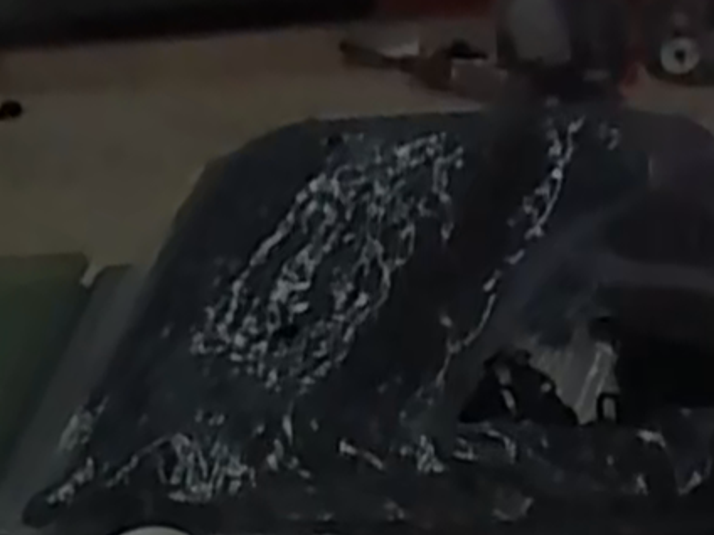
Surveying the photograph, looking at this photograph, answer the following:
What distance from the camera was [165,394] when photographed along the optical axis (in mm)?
466

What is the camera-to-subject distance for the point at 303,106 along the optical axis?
77.2 cm

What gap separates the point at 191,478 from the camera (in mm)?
445

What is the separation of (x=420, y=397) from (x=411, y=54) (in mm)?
350

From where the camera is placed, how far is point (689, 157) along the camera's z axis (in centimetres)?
56.3

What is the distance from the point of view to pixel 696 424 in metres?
0.41

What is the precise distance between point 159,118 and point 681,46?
12.46 inches

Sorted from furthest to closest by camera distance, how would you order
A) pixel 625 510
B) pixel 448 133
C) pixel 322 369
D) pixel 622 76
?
pixel 622 76
pixel 448 133
pixel 322 369
pixel 625 510

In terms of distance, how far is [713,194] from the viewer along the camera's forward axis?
538 mm

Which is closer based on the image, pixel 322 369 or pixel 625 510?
pixel 625 510

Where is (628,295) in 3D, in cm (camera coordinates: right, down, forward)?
(10.1, 1.0, 44.5)

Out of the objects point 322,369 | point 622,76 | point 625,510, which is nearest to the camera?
point 625,510

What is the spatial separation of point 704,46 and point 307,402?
15.09 inches

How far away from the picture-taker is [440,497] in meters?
0.43

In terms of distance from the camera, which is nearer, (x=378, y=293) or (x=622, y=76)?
(x=378, y=293)

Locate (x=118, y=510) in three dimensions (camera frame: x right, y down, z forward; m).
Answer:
(-0.083, 0.086, 0.445)

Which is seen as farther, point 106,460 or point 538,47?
point 538,47

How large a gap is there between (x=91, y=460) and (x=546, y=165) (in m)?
0.24

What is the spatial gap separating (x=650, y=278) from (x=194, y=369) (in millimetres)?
175

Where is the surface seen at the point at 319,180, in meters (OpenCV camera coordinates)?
(-0.016, -0.038, 0.547)

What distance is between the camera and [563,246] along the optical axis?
496mm

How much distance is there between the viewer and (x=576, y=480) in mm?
421

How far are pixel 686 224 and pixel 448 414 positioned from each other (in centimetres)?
14.7
